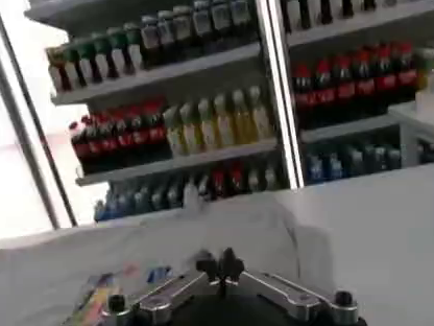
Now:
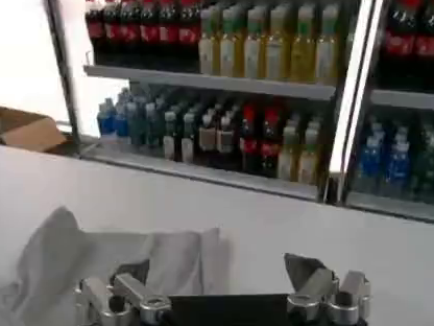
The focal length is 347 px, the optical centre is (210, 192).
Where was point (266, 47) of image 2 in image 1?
[217, 125]
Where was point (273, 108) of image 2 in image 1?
[235, 167]
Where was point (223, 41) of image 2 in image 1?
[185, 130]
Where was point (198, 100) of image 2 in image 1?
[174, 180]
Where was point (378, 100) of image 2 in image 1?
[308, 139]
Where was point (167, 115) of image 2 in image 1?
[154, 198]
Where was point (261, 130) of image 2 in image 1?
[231, 186]
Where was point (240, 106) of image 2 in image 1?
[209, 174]
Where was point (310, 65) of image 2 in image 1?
[252, 129]
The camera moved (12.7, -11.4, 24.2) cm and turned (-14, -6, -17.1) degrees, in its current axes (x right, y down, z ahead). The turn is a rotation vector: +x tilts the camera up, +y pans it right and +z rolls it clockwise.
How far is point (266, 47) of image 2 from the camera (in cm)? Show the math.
In image 1: (217, 125)
Lens distortion: small
With the camera's turn undone = (217, 125) rotated by (14, 6, 17.1) degrees = (290, 42)
Shift in x = 290 - 266 = 24 px
Pixels from centre = 290 - 210 = 80 px
Depth = (focal length * move right - pixels from centre * move ahead) / shift = (347 * 12.7 - 80 * 24.2) / 24 = (4406.9 - 1936) / 24 = 2470.9 / 24 = 103.0 cm
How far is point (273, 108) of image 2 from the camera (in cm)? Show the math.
In image 1: (235, 167)
Lens distortion: small
With the camera's turn undone = (235, 167) rotated by (14, 6, 17.1) degrees = (293, 94)
Shift in x = 293 - 273 = 20 px
Pixels from centre = 293 - 210 = 83 px
Depth = (focal length * move right - pixels from centre * move ahead) / shift = (347 * 12.7 - 83 * 24.2) / 20 = (4406.9 - 2008.6) / 20 = 2398.3 / 20 = 119.9 cm
